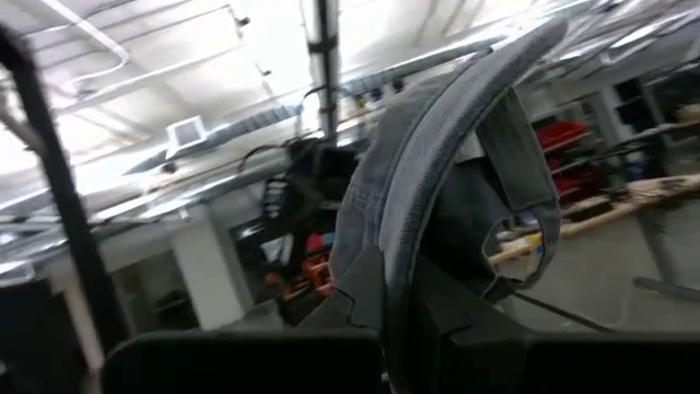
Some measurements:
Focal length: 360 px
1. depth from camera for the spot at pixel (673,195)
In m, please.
2.228 metres
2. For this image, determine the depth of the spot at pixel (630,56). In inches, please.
200.2 inches
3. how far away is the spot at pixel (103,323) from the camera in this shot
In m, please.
0.611 metres
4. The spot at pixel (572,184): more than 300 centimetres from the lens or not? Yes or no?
Yes
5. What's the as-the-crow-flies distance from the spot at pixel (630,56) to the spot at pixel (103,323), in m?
6.794 metres
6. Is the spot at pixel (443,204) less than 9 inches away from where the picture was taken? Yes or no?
Yes
